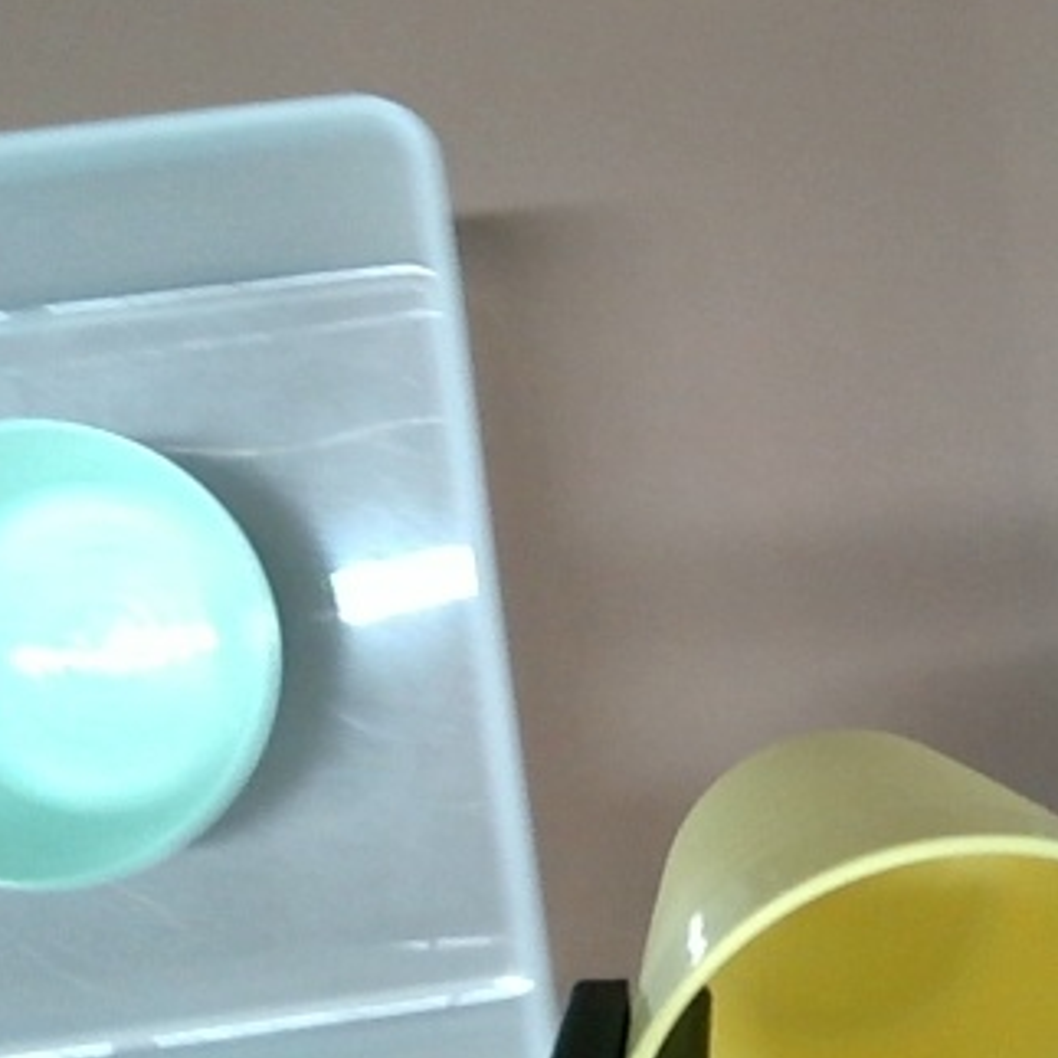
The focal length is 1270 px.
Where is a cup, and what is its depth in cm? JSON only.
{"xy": [1000, 1039], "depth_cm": 19.3}
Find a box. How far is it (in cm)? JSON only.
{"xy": [476, 532], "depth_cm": 29.1}
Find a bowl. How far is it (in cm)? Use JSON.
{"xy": [34, 646], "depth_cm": 36.4}
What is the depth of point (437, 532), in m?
0.370
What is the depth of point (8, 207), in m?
0.292
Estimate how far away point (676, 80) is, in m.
0.371
